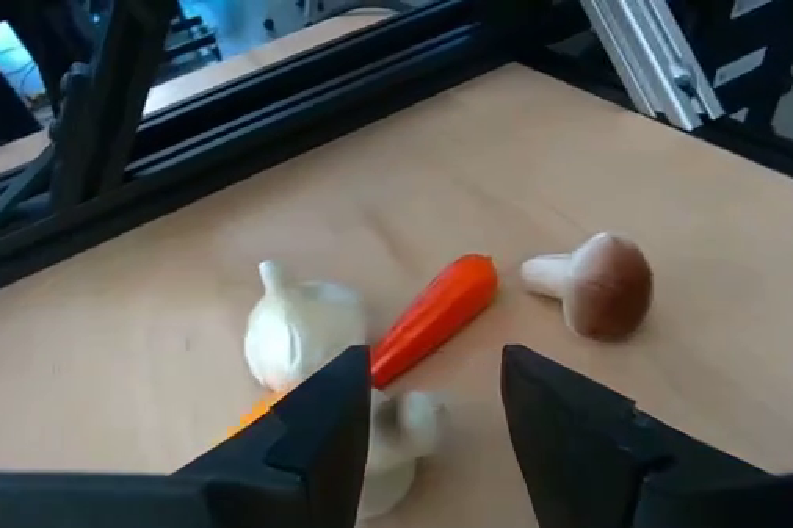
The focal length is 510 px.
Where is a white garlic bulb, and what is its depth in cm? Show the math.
Location: (307, 314)
Edges: (248, 320), (363, 344)
Apparent size = √((363 - 248)² + (344 - 320)²) = 117 px
Actual size ≈ 3.3 cm
Depth = focal length × actual size / apparent size = 510 × 3.3 / 117 = 14.4 cm
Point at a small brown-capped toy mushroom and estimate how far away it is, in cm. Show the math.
Location: (597, 276)
Edges: (577, 250), (611, 339)
Apparent size = √((611 - 577)² + (339 - 250)²) = 95 px
Actual size ≈ 2.5 cm
Depth = focal length × actual size / apparent size = 510 × 2.5 / 95 = 13.4 cm
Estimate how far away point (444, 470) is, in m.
0.12
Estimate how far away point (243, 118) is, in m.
0.24
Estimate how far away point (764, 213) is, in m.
0.16
